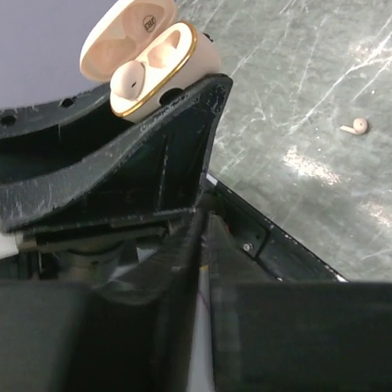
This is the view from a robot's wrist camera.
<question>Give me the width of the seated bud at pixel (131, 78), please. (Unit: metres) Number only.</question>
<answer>0.013</answer>
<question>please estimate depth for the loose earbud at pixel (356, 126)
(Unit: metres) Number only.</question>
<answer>0.397</answer>
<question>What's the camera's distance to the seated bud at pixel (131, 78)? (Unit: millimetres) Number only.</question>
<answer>155</answer>
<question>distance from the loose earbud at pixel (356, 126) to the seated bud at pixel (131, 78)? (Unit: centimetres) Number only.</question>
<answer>31.3</answer>
